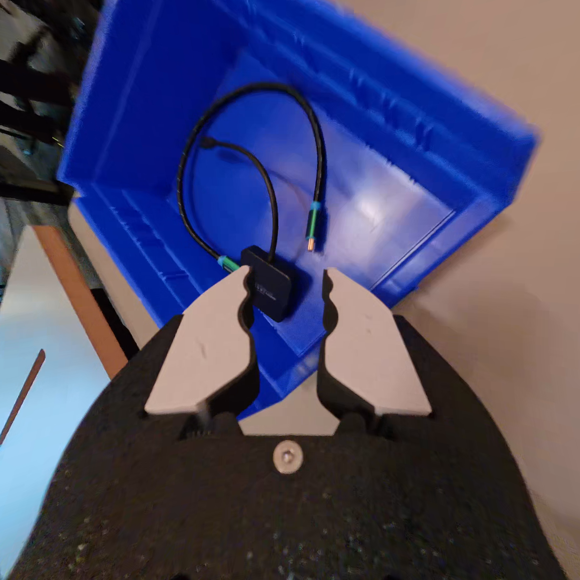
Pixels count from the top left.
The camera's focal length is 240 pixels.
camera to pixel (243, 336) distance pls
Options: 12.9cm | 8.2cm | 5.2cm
8.2cm
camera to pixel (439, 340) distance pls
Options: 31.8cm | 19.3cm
19.3cm
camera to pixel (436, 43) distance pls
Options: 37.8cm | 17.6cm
17.6cm
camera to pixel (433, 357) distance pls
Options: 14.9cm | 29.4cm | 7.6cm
7.6cm
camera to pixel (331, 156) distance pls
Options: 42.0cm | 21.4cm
21.4cm
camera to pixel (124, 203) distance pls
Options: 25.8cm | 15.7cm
25.8cm
